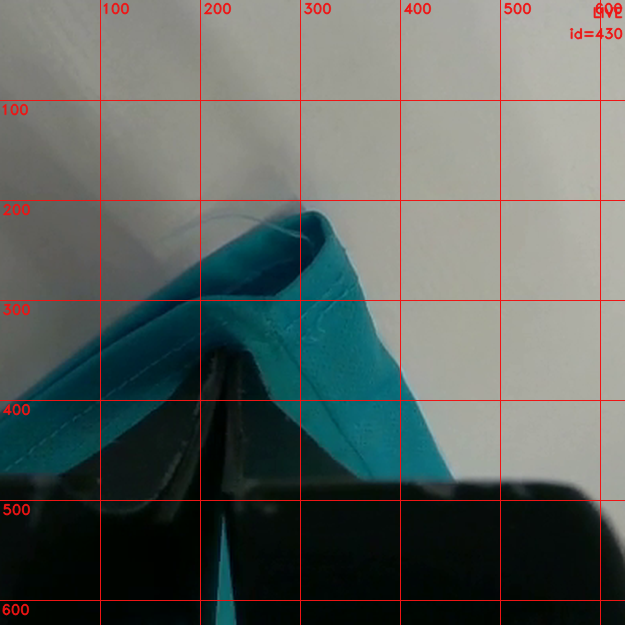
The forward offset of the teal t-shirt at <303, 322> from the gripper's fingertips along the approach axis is 0.010 m.
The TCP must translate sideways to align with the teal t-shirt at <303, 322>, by 0.017 m right.
